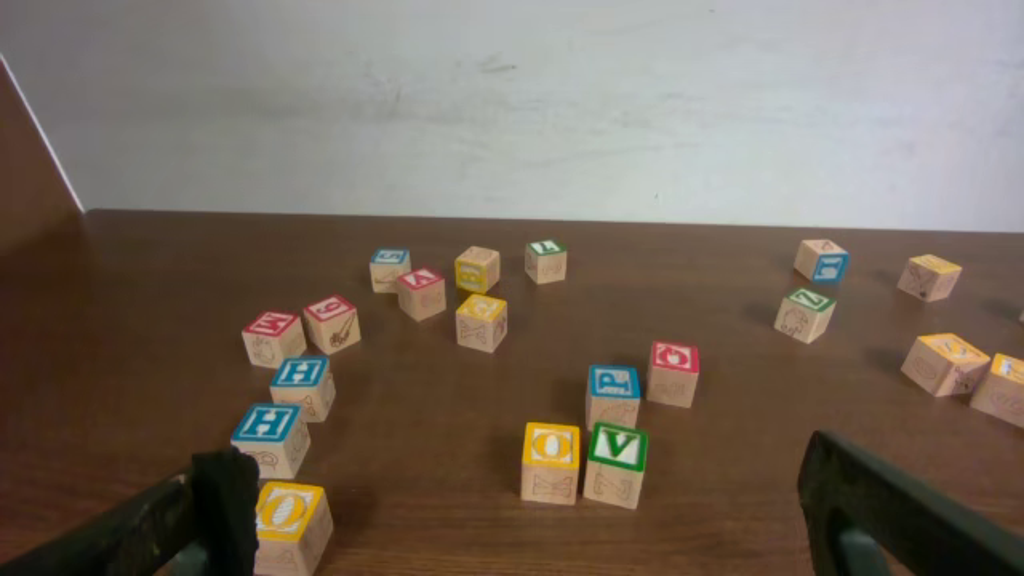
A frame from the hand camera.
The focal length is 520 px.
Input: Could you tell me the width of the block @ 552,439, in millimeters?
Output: ~28 mm
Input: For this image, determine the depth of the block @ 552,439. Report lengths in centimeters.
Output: ~28.4 cm
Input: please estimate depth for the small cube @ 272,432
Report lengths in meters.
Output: ~0.285 m
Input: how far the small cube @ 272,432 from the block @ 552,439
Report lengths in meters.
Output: ~0.154 m
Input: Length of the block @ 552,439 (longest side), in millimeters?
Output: ~42 mm
